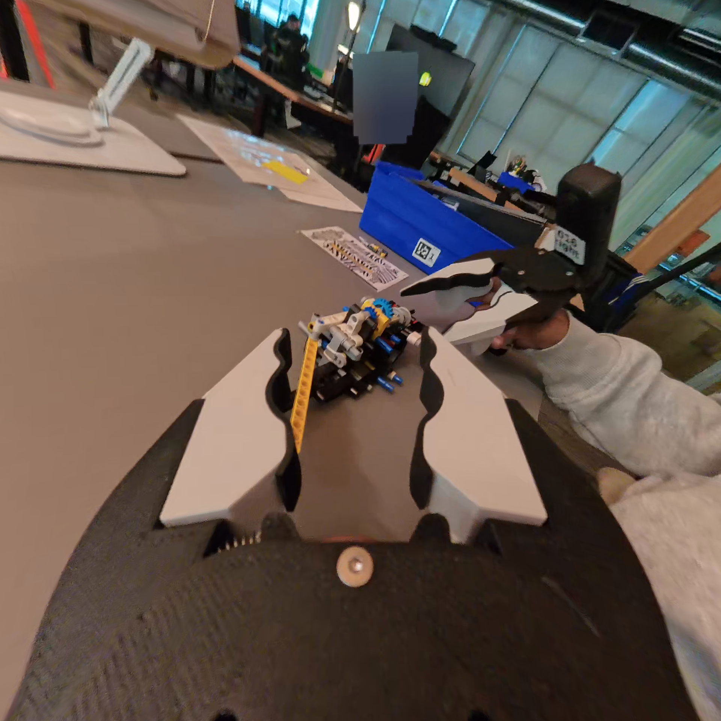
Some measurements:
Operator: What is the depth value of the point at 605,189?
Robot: 22.8 cm
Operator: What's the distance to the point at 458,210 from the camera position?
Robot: 48.3 cm
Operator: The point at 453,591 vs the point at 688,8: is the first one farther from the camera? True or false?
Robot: false
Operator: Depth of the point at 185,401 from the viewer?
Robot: 18.0 cm
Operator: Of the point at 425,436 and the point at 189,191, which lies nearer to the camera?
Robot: the point at 425,436
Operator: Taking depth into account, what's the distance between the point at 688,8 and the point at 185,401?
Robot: 583.3 cm
